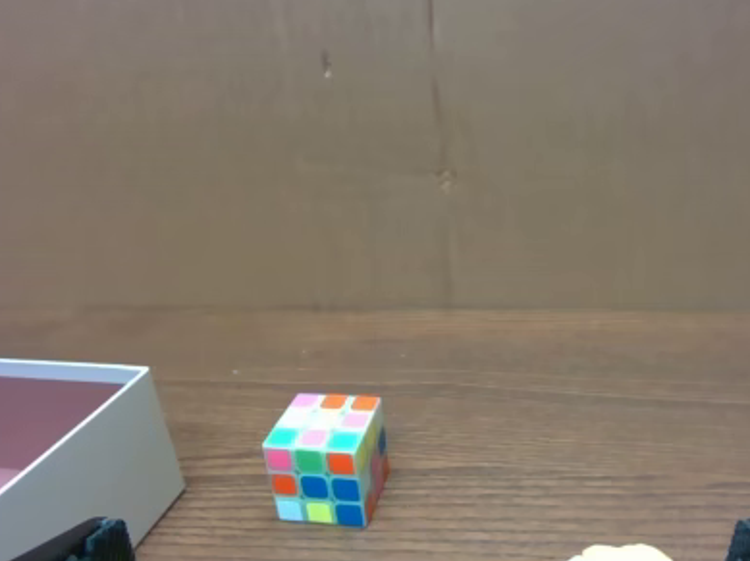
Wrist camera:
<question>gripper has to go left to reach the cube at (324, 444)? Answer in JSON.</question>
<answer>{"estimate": true}</answer>
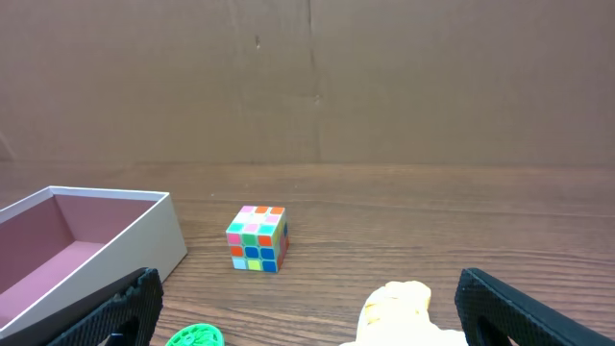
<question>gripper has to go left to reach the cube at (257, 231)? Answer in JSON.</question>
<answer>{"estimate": true}</answer>
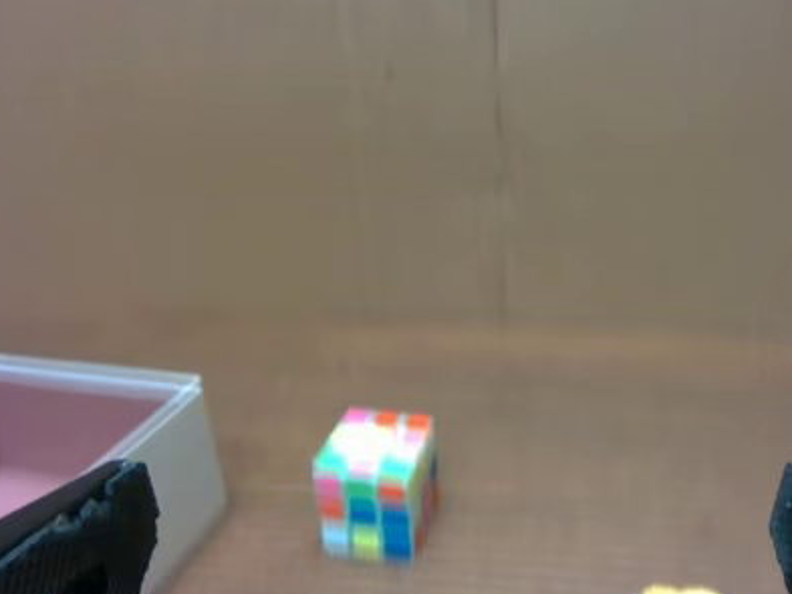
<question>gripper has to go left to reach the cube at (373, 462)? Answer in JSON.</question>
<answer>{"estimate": true}</answer>
